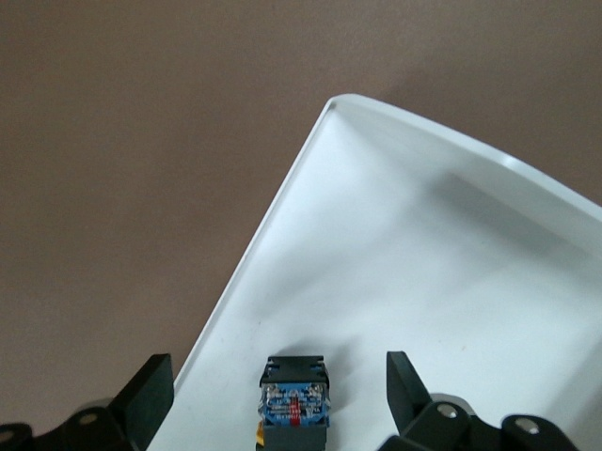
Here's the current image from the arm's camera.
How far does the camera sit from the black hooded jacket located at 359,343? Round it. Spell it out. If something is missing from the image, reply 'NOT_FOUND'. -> NOT_FOUND
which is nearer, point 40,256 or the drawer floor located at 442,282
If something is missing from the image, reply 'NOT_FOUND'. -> the drawer floor located at 442,282
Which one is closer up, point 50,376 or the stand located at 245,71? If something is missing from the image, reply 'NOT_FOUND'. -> NOT_FOUND
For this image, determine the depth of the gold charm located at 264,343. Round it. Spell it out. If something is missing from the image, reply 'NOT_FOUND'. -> NOT_FOUND
